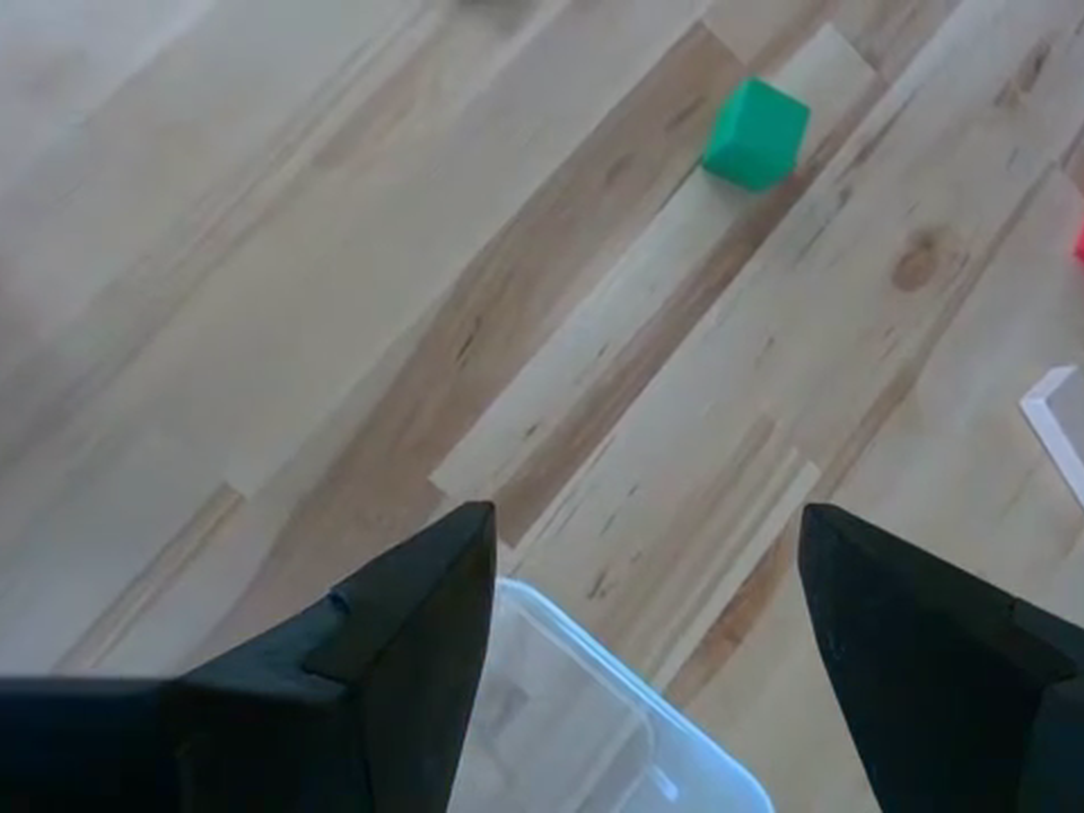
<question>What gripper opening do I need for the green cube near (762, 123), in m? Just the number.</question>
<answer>0.037</answer>
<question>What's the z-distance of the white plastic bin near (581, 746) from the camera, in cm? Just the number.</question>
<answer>29.7</answer>
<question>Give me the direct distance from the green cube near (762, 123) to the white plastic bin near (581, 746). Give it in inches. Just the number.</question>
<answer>10.4</answer>
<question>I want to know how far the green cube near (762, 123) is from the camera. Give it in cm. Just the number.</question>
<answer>29.9</answer>
